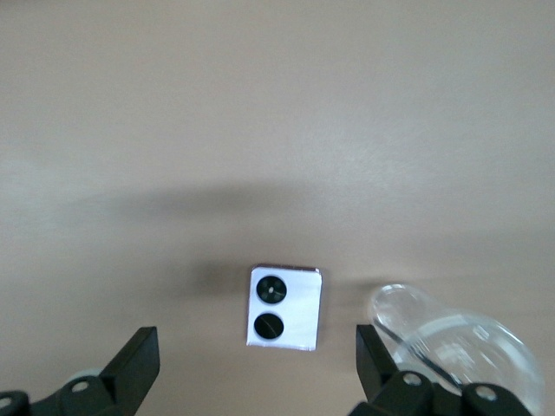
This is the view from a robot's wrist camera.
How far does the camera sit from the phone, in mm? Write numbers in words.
Three hundred fifty-six millimetres
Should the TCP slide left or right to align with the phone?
Right
